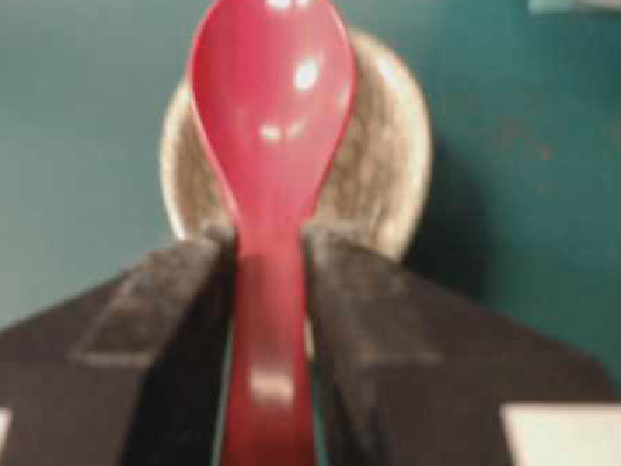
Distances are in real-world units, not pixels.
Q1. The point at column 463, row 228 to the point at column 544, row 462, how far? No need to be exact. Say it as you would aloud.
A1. one hundred forty-nine millimetres

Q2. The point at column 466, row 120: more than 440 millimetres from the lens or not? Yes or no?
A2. no

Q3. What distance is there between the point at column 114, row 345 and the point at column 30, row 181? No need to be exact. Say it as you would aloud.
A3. one hundred sixty-two millimetres

